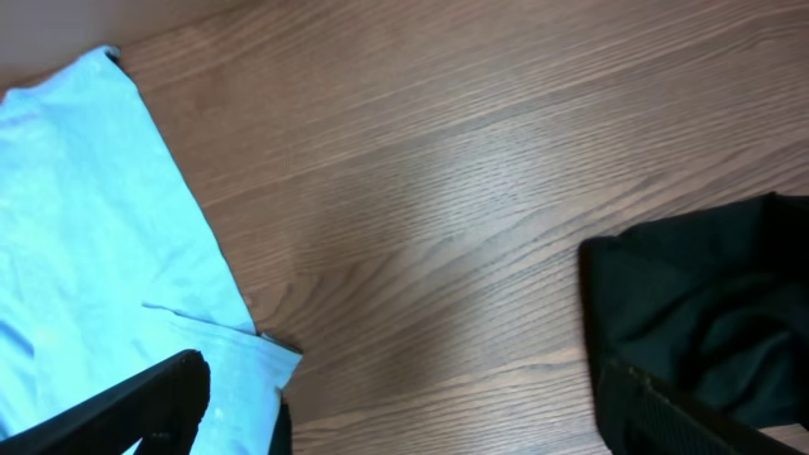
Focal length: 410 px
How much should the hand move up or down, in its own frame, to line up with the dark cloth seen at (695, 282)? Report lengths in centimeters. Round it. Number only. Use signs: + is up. -12
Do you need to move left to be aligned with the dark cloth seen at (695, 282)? Nope.
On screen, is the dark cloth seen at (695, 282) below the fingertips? Nope.
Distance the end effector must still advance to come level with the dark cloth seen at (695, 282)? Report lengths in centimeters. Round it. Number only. 22
